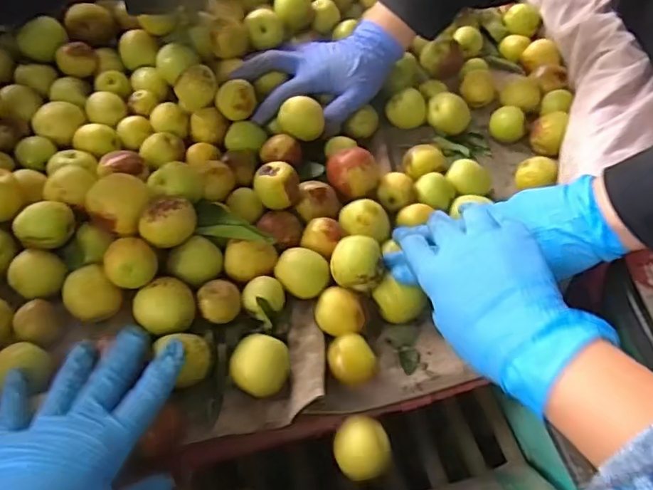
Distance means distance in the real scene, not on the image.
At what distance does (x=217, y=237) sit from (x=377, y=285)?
0.124 metres

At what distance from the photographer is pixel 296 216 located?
44.3 centimetres

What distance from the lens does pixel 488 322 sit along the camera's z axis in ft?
1.010

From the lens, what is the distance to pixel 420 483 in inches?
17.46

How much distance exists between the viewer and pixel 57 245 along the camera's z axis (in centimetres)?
38.3

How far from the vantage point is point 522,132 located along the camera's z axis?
553 mm

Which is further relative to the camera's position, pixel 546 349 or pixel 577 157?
pixel 577 157

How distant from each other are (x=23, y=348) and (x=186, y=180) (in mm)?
159

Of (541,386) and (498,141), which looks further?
(498,141)

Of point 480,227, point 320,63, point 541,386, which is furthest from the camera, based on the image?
point 320,63

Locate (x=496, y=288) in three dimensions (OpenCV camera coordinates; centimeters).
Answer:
(9.7, 2.5, 31.8)

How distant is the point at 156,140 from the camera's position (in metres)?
0.468

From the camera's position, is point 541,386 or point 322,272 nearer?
point 541,386

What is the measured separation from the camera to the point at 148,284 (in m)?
0.378

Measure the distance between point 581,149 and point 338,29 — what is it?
268 mm

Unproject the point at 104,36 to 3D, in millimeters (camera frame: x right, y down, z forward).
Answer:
(-210, -196, 525)

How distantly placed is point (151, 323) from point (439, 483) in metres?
0.261

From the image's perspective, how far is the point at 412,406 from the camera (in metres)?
0.393

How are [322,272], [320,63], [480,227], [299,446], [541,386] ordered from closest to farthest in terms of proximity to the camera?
1. [541,386]
2. [480,227]
3. [322,272]
4. [299,446]
5. [320,63]

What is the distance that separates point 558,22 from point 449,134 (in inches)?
8.06

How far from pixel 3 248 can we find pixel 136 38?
25.4 centimetres

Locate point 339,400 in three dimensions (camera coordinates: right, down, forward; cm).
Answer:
(0.9, 10.5, 37.5)

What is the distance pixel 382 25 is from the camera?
0.531m
